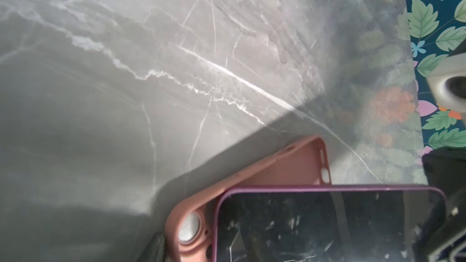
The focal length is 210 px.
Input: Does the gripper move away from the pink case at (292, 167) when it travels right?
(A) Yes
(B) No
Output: (B) No
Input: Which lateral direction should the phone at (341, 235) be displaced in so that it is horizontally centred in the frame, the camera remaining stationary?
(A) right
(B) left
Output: (B) left
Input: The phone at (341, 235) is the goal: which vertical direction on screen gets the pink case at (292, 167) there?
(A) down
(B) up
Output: (A) down
